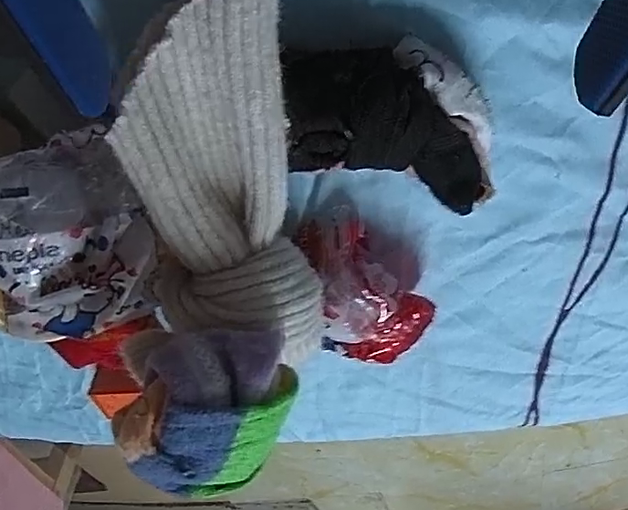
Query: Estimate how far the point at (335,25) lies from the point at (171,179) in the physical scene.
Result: Roughly 7.3 centimetres.
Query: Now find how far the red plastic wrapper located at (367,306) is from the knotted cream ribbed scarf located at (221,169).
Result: Roughly 7.9 centimetres.
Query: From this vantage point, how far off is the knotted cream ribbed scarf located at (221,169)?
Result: Roughly 15.9 centimetres.
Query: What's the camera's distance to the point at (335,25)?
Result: Roughly 17.0 centimetres.
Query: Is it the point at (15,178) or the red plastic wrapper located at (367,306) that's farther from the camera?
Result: The red plastic wrapper located at (367,306).
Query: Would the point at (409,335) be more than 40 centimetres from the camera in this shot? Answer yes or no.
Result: No.
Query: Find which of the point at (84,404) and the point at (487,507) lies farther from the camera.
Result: The point at (487,507).
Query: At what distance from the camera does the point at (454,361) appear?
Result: Roughly 27.1 centimetres.
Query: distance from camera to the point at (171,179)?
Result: Roughly 14.8 centimetres.
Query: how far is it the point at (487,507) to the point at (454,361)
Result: Roughly 202.0 centimetres.
